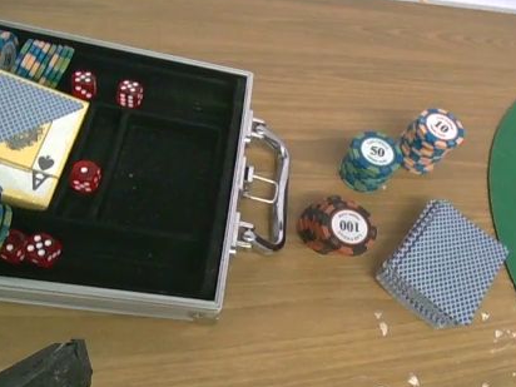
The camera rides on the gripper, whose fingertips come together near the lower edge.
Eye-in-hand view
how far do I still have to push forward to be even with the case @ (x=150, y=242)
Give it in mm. 204
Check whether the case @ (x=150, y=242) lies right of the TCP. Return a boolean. False
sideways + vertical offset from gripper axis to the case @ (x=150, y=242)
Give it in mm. left by 106 and down by 94
